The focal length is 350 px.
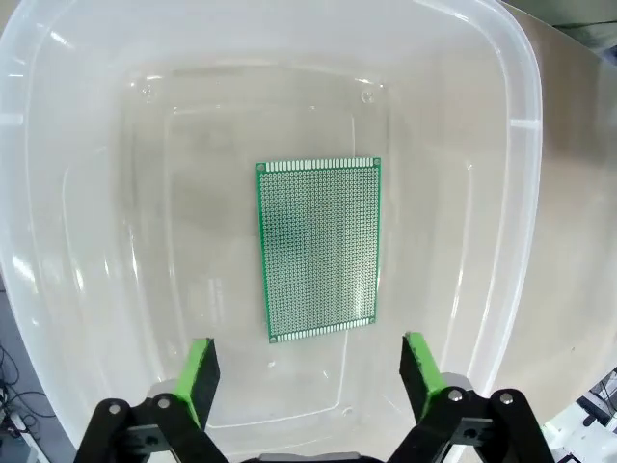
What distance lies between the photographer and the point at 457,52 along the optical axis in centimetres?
13.6

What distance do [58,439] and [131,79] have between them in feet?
5.752

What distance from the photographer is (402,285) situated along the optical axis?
0.252 m

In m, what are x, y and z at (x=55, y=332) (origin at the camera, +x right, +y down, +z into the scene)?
(-0.170, 0.064, 0.185)

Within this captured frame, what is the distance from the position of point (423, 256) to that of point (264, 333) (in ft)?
0.421

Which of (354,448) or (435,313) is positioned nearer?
(435,313)

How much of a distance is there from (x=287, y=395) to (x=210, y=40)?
0.252 meters

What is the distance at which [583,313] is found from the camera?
14.89 inches

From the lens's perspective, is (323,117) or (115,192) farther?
(323,117)

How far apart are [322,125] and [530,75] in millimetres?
121

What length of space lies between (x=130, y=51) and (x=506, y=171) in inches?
7.96

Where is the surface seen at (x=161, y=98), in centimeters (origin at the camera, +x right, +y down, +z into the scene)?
(-8.1, -7.6, 17.0)

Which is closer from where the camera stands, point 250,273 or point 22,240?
point 22,240

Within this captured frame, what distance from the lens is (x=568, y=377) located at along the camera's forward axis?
433 millimetres

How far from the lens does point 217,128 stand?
0.184 metres

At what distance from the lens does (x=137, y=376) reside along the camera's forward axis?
8.35 inches

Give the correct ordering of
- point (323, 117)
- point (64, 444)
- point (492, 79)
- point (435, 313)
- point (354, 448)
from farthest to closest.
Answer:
point (64, 444)
point (354, 448)
point (435, 313)
point (323, 117)
point (492, 79)

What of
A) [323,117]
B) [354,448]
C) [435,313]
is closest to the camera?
[323,117]

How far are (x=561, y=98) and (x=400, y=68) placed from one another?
20.3cm

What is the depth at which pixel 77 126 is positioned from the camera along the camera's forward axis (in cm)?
15.8

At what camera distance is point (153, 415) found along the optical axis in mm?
88

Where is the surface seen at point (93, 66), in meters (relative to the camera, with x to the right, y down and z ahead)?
(-0.118, -0.094, 0.150)

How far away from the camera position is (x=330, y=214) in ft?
0.715
